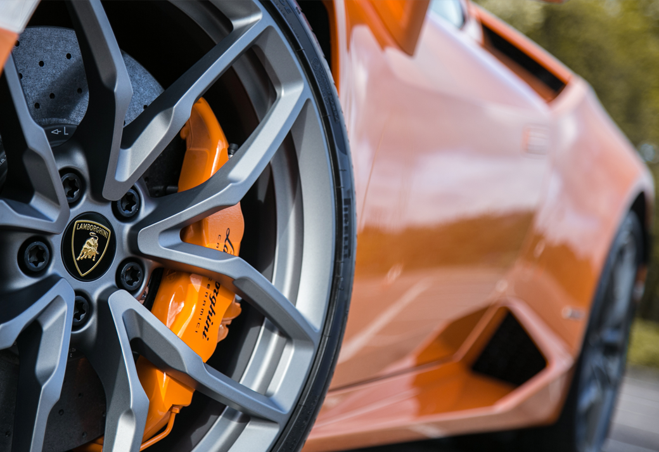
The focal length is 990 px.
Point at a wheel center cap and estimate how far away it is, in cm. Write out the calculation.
Location: (88, 246)
Endpoints: (83, 280), (93, 213)
Span in the image = √((93 - 83)² + (280 - 213)²) = 68 px
True span ≈ 6.9 cm
Distance = focal length × true span / span in the image = 990 × 6.9 / 68 = 100.5 cm
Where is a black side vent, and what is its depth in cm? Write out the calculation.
Location: (522, 63)
Endpoints: (483, 33), (559, 91)
Span in the image = √((559 - 483)² + (91 - 33)²) = 96 px
True span ≈ 19.0 cm
Distance = focal length × true span / span in the image = 990 × 19.0 / 96 = 195.9 cm
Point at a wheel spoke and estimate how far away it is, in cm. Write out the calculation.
Location: (175, 109)
Endpoints: (103, 194), (256, 16)
Span in the image = √((256 - 103)² + (194 - 16)²) = 235 px
True span ≈ 24.8 cm
Distance = focal length × true span / span in the image = 990 × 24.8 / 235 = 104.5 cm
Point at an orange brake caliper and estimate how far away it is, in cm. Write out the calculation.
Location: (192, 290)
Endpoints: (168, 433), (208, 103)
Span in the image = √((208 - 168)² + (433 - 103)²) = 332 px
True span ≈ 37.4 cm
Distance = focal length × true span / span in the image = 990 × 37.4 / 332 = 111.5 cm
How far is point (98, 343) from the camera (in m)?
1.035
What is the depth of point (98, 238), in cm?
102.5
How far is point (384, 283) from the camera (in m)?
1.397
